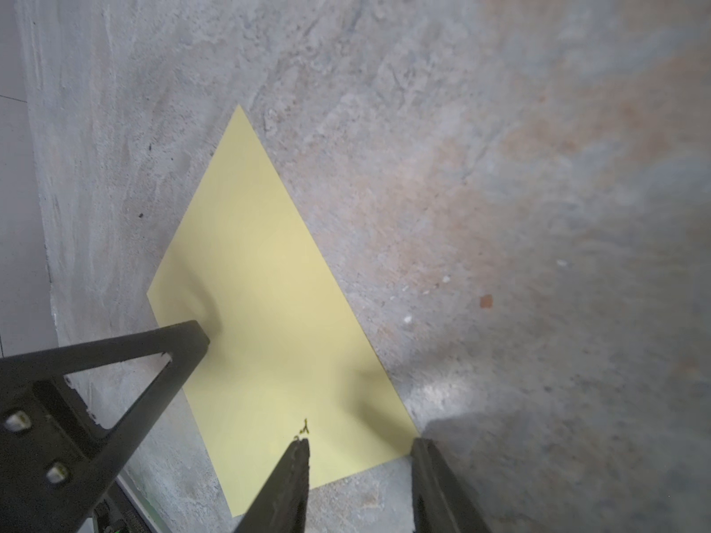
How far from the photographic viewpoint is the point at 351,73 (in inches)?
3.98

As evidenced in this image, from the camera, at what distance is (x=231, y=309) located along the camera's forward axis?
0.152 meters

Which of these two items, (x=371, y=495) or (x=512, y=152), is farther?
(x=371, y=495)

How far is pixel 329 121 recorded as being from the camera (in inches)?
4.25

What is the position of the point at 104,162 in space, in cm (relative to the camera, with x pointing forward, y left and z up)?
(23.6, 19.3, 7.4)

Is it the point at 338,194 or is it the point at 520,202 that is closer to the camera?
the point at 520,202

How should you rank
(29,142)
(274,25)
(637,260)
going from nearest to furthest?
1. (637,260)
2. (274,25)
3. (29,142)

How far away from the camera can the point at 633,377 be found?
0.064m

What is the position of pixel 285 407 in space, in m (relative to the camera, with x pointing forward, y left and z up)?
(0.134, 0.032, -0.061)

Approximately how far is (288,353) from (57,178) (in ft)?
1.169

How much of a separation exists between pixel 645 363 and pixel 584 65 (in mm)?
62

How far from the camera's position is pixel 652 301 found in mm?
62

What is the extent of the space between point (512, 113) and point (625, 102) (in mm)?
21

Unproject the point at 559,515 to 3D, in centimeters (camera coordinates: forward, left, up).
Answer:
(7.4, -5.3, -6.1)

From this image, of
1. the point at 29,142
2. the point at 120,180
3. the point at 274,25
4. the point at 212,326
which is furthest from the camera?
the point at 29,142

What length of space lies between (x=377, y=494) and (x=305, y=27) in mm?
161

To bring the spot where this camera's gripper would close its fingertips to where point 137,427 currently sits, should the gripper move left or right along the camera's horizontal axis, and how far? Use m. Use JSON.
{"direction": "left", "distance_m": 0.098}

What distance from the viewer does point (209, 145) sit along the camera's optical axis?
0.151 metres

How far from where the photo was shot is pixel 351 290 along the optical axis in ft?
0.353

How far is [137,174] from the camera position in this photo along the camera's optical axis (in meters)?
0.204

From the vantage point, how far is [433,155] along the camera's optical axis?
3.43 inches

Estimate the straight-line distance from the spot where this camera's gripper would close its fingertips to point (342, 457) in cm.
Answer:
3.0

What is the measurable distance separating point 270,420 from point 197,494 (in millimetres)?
113

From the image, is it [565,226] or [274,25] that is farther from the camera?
[274,25]

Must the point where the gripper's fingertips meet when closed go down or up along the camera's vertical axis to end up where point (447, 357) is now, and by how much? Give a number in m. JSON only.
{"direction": "up", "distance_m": 0.030}

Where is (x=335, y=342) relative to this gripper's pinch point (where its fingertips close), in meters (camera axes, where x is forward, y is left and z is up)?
(0.022, 0.010, 0.028)

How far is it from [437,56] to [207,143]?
11.8cm
